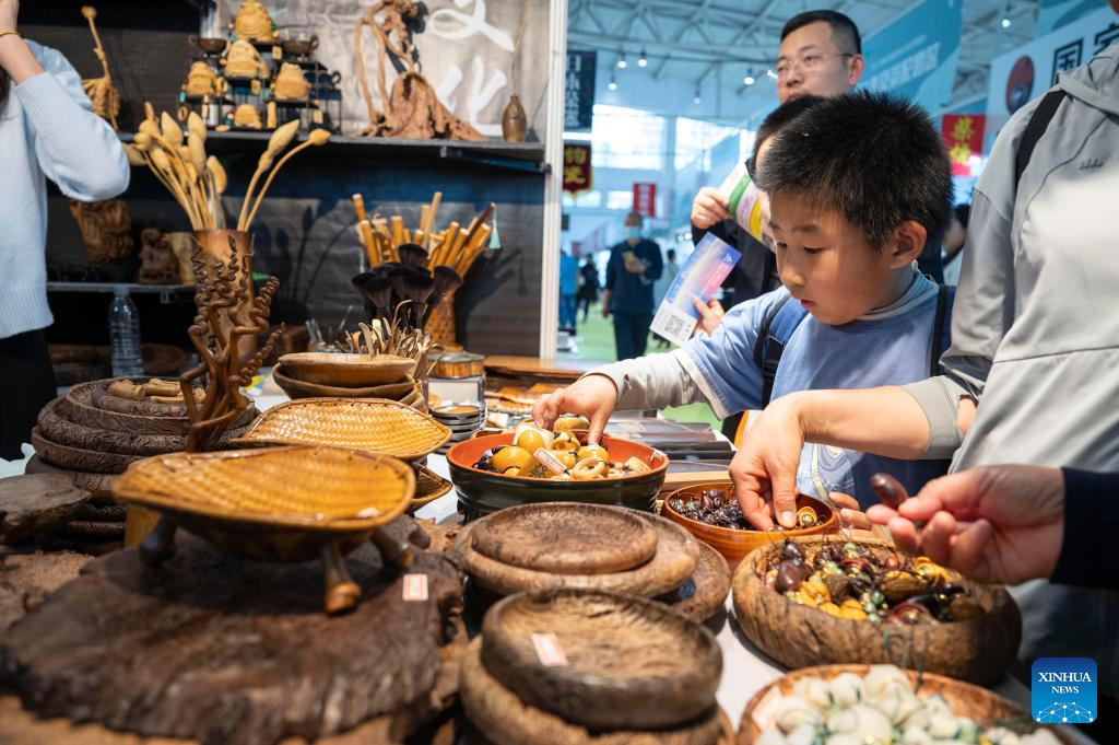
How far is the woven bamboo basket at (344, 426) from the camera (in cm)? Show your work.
Edge pixels: (260, 415), (450, 437)
Actual span ≈ 30.9 cm
Apparent span = √((450 - 260)² + (437 - 415)²) = 191 px
Focal length ≈ 730 px
Distance = focal length · actual span / apparent span = 730 · 30.9 / 191 = 118.1 cm
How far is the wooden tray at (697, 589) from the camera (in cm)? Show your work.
Edge pixels: (719, 553), (681, 613)
Actual span ≈ 8.6 cm
Apparent span = √((719 - 681)² + (613 - 553)²) = 71 px
Distance = focal length · actual span / apparent span = 730 · 8.6 / 71 = 88.4 cm
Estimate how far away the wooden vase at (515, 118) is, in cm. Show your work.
Edge pixels: (514, 93), (514, 143)
Actual span ≈ 21.3 cm
Apparent span = 143 - 93 = 50 px
Distance = focal length · actual span / apparent span = 730 · 21.3 / 50 = 311.0 cm
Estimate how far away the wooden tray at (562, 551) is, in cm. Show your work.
Edge pixels: (455, 548), (699, 551)
Actual span ≈ 26.6 cm
Apparent span = √((699 - 455)² + (551 - 548)²) = 244 px
Distance = focal length · actual span / apparent span = 730 · 26.6 / 244 = 79.6 cm
